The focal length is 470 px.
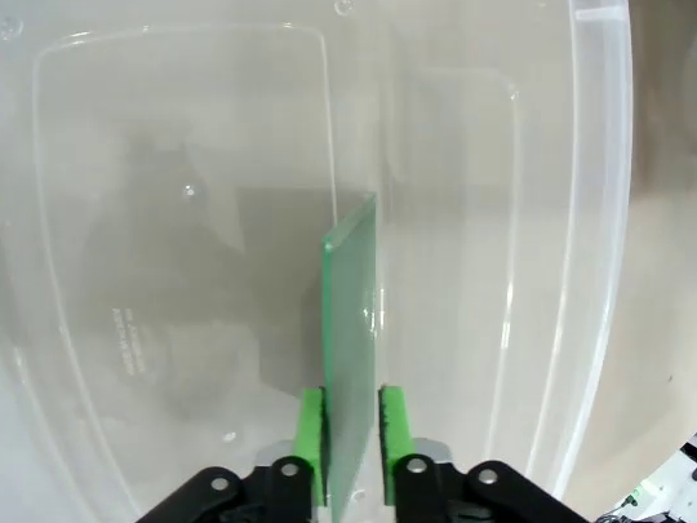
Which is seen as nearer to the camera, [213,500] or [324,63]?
[213,500]

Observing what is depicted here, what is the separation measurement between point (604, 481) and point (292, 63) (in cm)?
49.7

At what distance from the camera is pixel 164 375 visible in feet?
0.587

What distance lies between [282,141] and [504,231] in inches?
5.04

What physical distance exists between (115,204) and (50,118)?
0.041m

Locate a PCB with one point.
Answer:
(353,320)

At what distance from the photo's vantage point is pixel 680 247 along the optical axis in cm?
34.0

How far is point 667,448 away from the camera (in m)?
0.497

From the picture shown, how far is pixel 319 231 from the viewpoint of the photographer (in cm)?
19.0

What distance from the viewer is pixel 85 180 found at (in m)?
0.147

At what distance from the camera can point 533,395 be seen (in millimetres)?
291

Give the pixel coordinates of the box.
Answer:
[599, 216]

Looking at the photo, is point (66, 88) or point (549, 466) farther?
point (549, 466)

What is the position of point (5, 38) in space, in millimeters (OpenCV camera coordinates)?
(-121, -79, 118)

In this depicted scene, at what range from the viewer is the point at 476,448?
0.280 m

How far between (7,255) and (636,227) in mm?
372

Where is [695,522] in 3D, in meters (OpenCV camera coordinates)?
(0.660, 0.494, 0.605)

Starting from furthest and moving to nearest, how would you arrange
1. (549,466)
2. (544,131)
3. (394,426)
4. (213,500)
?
(549,466) → (544,131) → (394,426) → (213,500)

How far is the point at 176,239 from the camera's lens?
167mm
